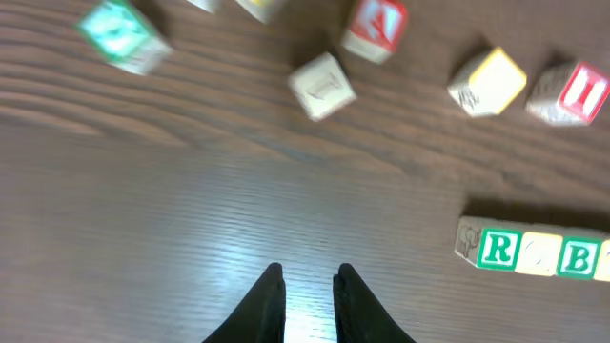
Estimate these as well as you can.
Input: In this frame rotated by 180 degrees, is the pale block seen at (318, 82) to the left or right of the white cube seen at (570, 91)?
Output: Right.
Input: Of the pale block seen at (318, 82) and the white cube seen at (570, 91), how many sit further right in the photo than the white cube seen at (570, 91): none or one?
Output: None.
